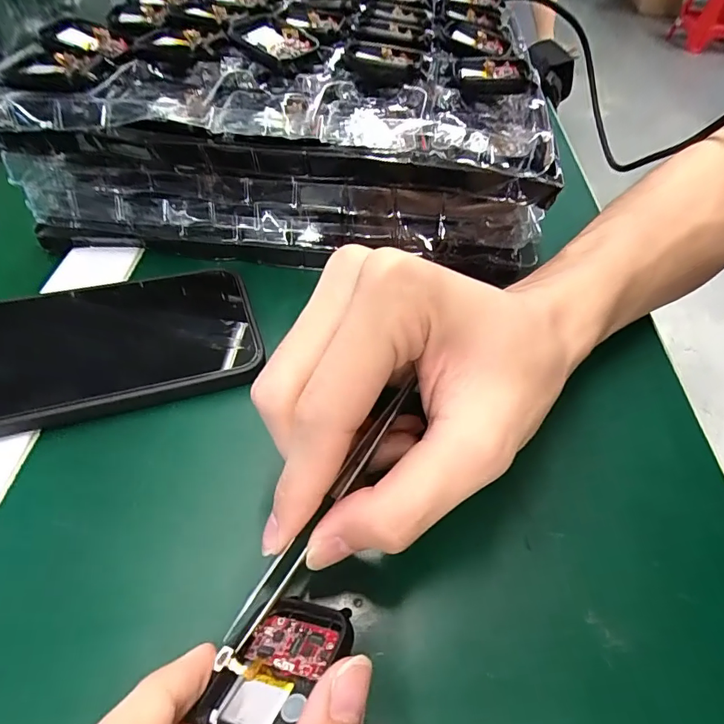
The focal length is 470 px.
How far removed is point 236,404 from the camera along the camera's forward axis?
22.0 centimetres

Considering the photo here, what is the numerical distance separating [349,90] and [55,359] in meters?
0.199

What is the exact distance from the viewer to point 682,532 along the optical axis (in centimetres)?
18.2

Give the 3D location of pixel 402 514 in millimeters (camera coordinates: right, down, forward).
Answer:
(12, 46, 137)

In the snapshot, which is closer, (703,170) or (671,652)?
(671,652)

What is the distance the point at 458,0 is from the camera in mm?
348

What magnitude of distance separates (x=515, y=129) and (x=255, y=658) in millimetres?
266

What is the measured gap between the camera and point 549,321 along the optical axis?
0.180 m

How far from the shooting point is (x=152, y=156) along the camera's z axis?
0.244 metres

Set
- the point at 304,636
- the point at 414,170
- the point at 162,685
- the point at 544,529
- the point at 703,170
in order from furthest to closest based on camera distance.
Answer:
the point at 703,170 → the point at 414,170 → the point at 544,529 → the point at 304,636 → the point at 162,685

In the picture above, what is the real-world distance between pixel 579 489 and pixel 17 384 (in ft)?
0.805

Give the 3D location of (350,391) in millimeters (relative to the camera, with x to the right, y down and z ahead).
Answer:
(-3, 9, 139)

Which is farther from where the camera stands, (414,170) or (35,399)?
(414,170)

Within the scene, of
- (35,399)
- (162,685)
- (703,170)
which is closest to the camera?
(162,685)

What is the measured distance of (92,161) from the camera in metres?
0.251

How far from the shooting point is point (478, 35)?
0.301m

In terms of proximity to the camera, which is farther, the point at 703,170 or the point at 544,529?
the point at 703,170

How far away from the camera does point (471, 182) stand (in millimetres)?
231

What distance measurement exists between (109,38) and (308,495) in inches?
12.15

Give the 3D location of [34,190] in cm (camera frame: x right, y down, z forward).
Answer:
(-17.4, -9.1, 26.2)

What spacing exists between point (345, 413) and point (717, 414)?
4.621 ft

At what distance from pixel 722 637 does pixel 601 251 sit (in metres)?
0.164

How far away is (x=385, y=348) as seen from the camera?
0.455ft
